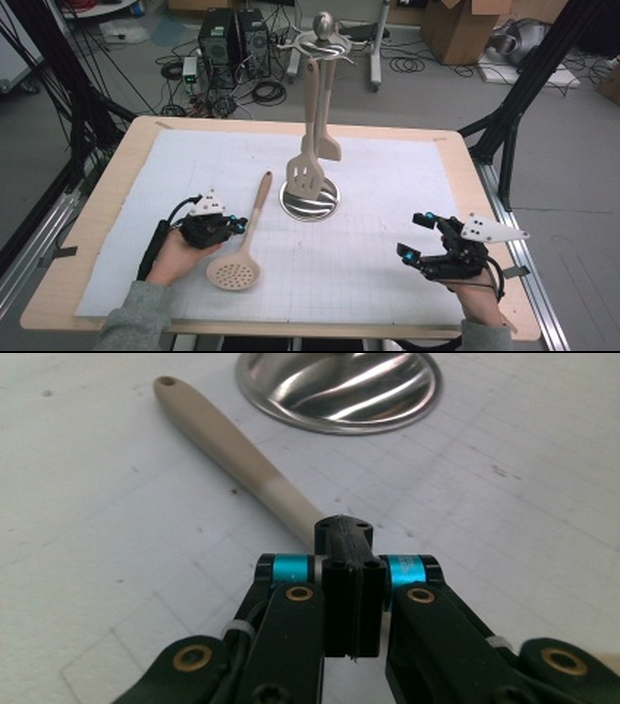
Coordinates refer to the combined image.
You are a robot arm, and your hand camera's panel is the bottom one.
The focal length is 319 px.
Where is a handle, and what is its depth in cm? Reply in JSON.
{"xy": [242, 463], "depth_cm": 16.2}
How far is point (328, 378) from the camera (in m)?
0.21
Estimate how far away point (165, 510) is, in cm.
15.6
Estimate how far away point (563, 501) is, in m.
0.17
